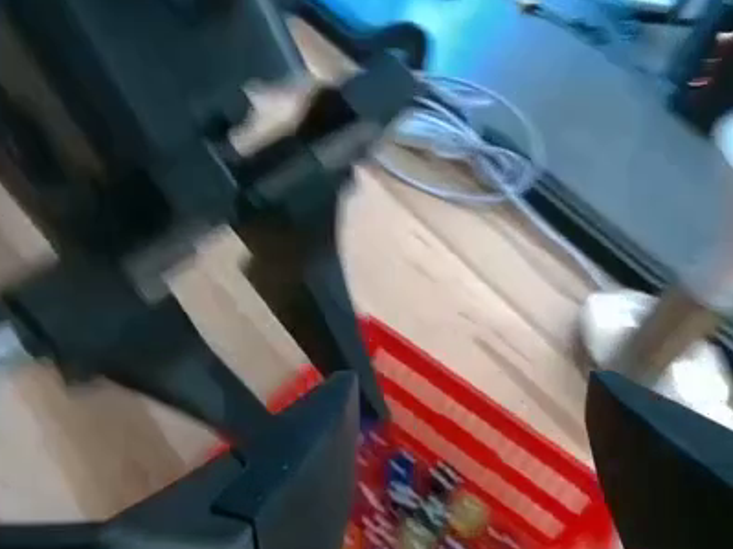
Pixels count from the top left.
From where the picture was taken, pixel column 599, row 526 is about 0.25 m away.
The depth of pixel column 625, row 129 is 2.45 m.
Of pixel column 136, row 254 and pixel column 552, row 68, the one with the larger depth is pixel column 552, row 68.
The estimated distance from pixel column 710, row 123 to pixel column 658, row 195 is 0.78 m.
Pixel column 710, row 123 sits 2.61 m from the camera.
The estimated depth of pixel column 379, row 533 from the camera is 0.27 m.
From where the picture was taken, pixel column 658, row 195 is about 2.15 m away.
